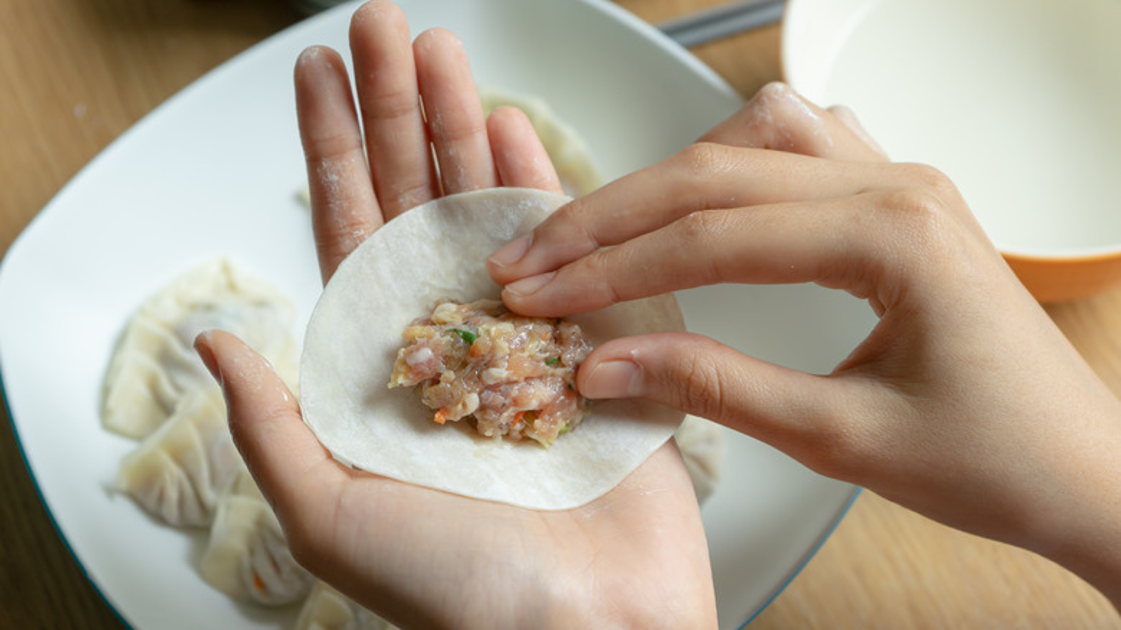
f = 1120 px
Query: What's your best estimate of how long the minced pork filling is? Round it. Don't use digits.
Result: four centimetres
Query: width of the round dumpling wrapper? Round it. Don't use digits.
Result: eight centimetres
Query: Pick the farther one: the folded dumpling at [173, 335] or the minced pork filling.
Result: the folded dumpling
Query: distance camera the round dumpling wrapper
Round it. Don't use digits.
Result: twenty-six centimetres
